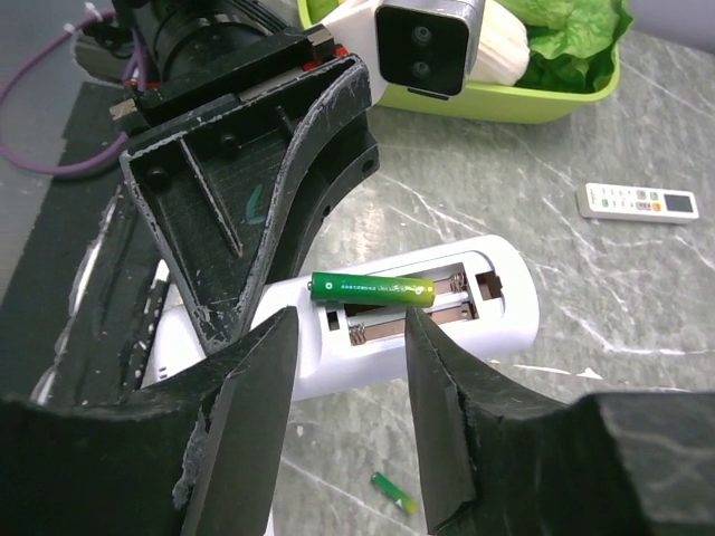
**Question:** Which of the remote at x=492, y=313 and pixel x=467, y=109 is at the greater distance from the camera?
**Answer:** Pixel x=467, y=109.

